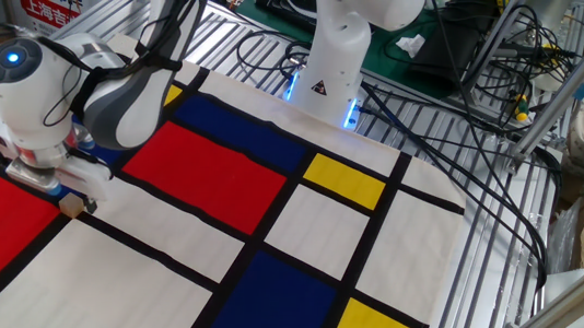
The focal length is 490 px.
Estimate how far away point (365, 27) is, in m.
0.97
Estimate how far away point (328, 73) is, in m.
1.01
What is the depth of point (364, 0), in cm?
83.6
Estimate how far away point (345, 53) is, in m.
0.96
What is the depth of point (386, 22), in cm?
84.3
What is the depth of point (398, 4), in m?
0.82
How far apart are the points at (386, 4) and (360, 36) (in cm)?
13.9
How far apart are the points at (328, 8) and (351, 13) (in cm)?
5.5
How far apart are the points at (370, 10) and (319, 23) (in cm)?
13.6
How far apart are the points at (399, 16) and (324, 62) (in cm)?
19.6
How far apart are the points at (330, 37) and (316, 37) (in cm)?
4.3
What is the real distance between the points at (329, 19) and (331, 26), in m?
0.01
